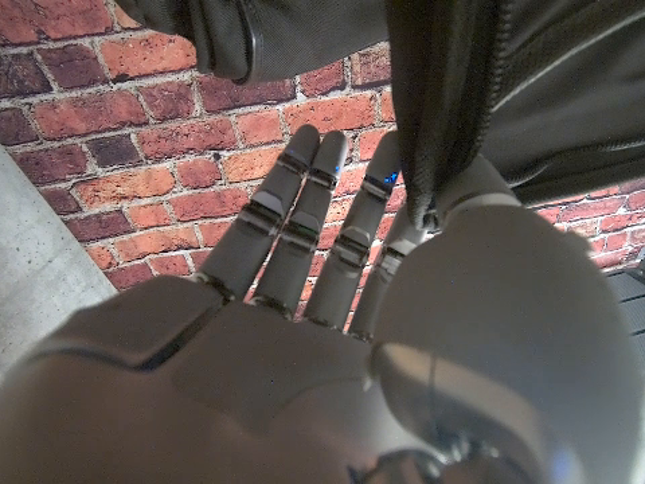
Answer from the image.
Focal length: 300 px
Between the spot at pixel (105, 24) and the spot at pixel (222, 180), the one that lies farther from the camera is the spot at pixel (222, 180).
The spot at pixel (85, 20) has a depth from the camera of 21.1 inches.
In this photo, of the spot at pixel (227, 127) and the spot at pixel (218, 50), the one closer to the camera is the spot at pixel (218, 50).
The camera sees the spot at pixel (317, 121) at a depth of 25.1 inches.
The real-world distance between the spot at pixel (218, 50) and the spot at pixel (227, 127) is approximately 17.8 inches.
